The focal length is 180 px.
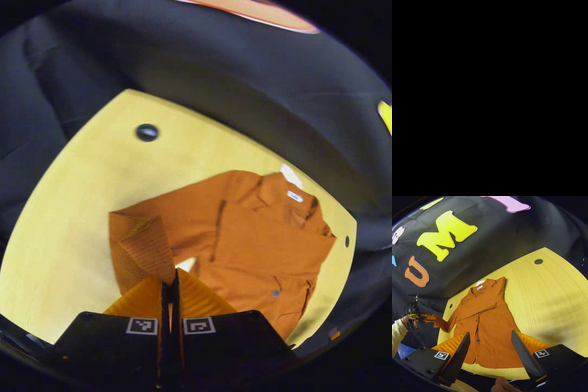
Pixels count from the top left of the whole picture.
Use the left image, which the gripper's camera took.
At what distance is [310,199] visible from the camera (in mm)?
423

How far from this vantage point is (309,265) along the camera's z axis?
0.354 meters

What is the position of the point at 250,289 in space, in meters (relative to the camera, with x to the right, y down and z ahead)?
(0.115, 0.205, 0.287)

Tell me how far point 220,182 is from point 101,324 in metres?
0.329

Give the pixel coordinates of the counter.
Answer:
(81,217)

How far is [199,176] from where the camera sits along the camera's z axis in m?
0.346

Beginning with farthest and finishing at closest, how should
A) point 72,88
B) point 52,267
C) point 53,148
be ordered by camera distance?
point 53,148, point 72,88, point 52,267

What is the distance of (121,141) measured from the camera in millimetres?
319

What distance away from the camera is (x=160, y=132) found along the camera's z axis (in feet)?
1.162

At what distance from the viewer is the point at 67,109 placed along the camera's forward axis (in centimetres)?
33.6

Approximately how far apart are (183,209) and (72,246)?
209mm

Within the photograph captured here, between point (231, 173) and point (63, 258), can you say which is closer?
point (63, 258)

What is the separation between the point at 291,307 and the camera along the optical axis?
31.2 centimetres

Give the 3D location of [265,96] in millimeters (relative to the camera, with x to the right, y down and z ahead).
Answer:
(125, -190, 232)

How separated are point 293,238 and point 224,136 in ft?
1.066

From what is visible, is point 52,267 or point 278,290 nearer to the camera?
point 52,267

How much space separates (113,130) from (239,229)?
0.348 m

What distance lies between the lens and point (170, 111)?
1.262 ft
